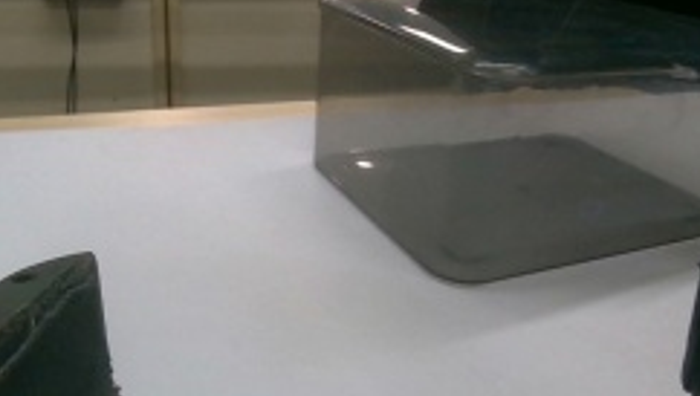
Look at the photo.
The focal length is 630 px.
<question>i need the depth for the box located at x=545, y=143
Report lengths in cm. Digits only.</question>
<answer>26.6</answer>
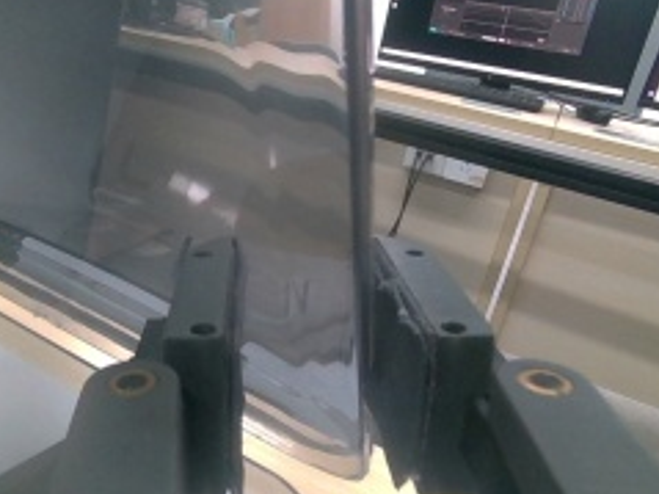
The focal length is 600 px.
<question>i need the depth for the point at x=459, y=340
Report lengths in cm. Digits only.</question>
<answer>7.7</answer>
